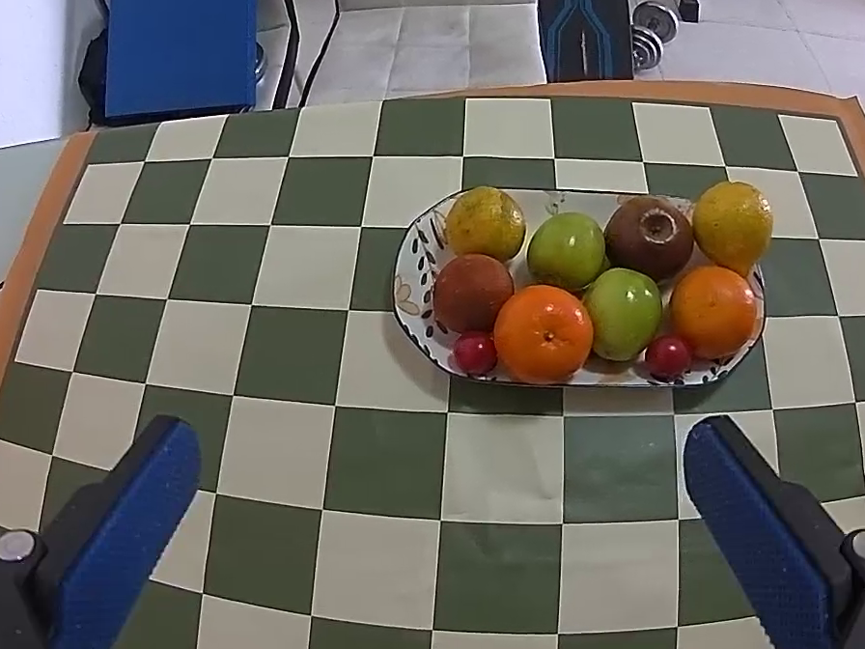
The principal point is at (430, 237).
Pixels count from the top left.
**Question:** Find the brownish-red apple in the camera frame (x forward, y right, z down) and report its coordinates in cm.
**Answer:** (39.8, 14.6, -0.5)

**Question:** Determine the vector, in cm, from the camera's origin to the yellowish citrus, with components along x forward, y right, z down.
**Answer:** (41.3, 3.3, -1.6)

